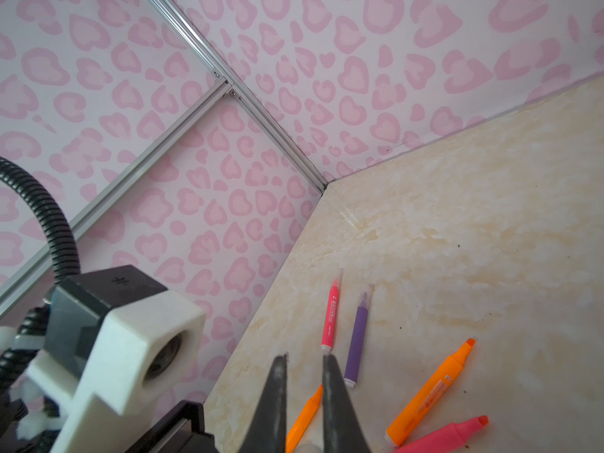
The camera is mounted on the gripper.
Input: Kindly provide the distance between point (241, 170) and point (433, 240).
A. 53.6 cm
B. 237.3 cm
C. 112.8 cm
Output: A.
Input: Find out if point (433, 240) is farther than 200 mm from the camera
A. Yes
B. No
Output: A.
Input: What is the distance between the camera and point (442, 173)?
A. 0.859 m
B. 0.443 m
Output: B.
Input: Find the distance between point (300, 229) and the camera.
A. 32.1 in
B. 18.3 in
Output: A.
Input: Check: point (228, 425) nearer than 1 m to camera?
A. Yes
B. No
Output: A.
